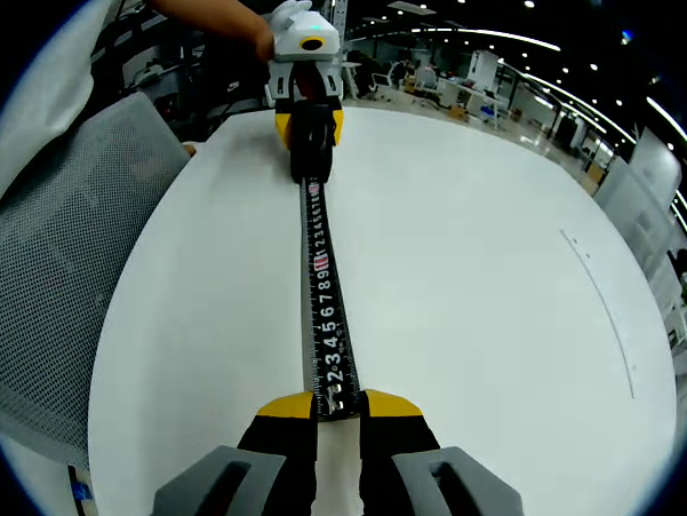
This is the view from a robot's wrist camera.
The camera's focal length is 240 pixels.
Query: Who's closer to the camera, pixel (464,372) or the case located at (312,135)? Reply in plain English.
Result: Pixel (464,372) is closer to the camera.
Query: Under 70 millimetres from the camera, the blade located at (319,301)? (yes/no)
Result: No
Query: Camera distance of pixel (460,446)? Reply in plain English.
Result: Roughly 99 millimetres from the viewpoint.
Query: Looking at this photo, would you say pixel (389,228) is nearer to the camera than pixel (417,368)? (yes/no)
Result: No
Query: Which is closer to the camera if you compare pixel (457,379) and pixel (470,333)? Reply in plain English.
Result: Pixel (457,379).
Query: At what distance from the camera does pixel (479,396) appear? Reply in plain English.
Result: Roughly 119 millimetres from the viewpoint.
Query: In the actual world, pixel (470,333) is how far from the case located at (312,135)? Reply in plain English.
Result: My estimate is 240 millimetres.
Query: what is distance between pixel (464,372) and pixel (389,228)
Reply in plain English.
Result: They're about 140 millimetres apart.
